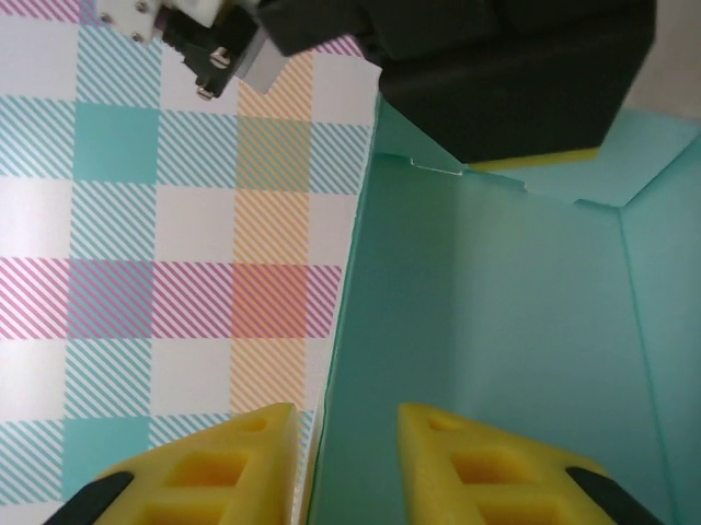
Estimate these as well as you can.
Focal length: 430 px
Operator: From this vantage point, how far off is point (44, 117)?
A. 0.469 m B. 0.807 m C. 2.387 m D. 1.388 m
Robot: A
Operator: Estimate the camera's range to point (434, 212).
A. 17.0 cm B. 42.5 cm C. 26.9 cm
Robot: A
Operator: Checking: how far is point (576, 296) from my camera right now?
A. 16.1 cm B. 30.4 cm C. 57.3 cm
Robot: A
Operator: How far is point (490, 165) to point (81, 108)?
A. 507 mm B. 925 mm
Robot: A
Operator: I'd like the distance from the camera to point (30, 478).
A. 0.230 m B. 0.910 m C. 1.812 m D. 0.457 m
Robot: D
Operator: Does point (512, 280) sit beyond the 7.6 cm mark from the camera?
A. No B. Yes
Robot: B
